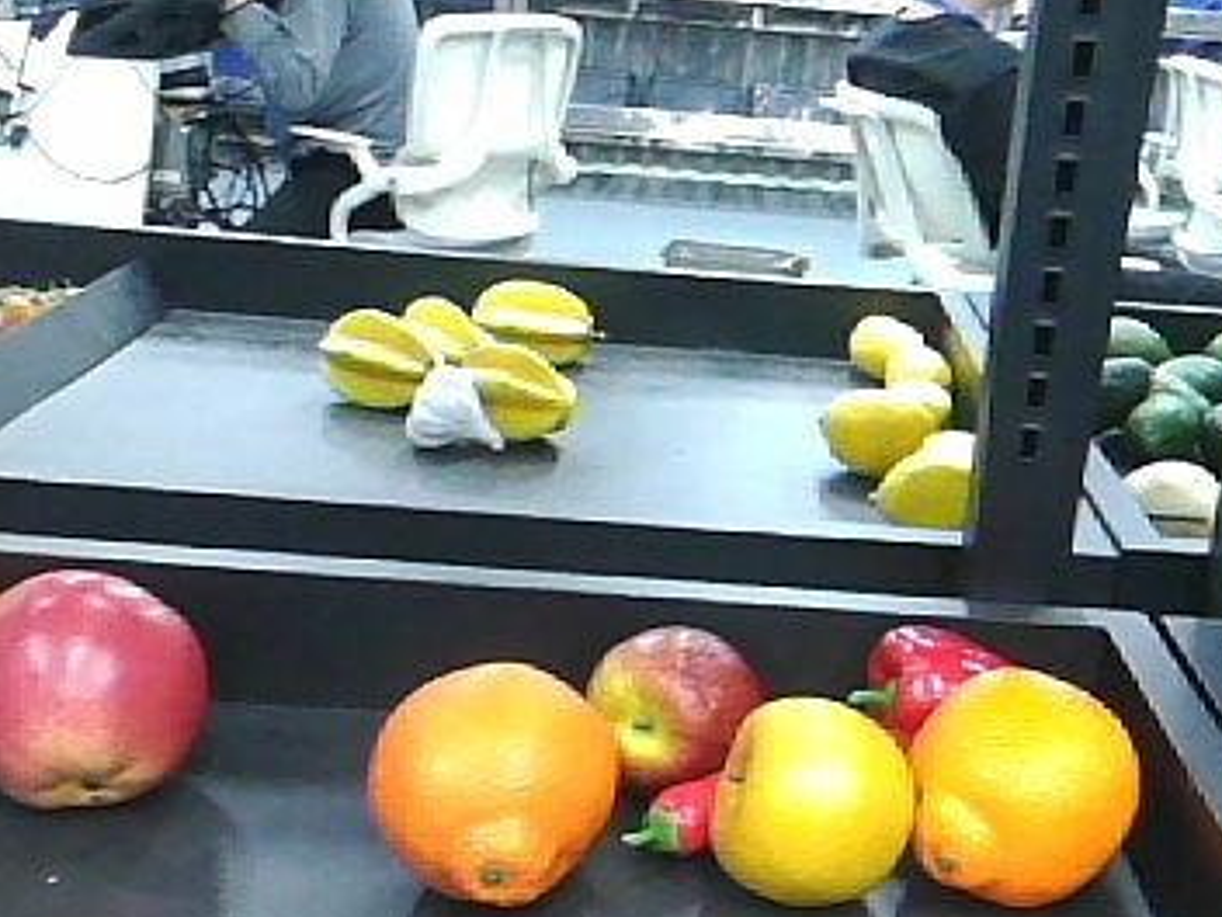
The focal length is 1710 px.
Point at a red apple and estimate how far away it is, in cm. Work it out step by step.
Pixel: (85, 696)
Edge pixels: (81, 571), (81, 804)
Apparent span = 804 - 571 = 233 px
Real span ≈ 9.6 cm
Distance from the camera = focal length × real span / apparent span = 1710 × 9.6 / 233 = 70.5 cm
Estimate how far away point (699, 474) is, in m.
1.255
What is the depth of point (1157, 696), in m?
0.763
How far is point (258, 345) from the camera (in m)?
1.506
